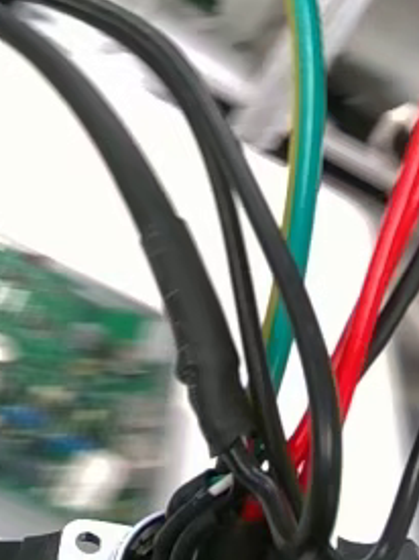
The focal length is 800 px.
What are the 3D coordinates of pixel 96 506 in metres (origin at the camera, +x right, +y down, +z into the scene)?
(-0.046, 0.092, 0.338)

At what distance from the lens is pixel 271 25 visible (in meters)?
2.526

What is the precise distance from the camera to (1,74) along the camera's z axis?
0.848m

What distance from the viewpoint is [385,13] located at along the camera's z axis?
264.6 centimetres

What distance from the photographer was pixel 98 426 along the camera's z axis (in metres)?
0.371

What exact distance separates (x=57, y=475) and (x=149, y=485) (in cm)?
4.1

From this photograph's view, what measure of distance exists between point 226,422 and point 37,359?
0.302 meters

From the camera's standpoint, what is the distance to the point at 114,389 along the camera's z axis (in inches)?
15.52

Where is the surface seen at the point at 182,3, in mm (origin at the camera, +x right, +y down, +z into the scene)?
(-92, -922, 2584)

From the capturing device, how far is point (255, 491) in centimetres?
9.5

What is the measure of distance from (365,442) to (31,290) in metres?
0.387

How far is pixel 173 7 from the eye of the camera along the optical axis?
259.0cm

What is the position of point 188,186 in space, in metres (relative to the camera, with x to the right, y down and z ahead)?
(-0.023, -0.102, 0.860)

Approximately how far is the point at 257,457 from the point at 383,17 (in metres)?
2.785

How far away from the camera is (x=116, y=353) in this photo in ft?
1.352

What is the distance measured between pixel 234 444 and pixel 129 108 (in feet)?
2.878

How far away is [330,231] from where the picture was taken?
3.156ft
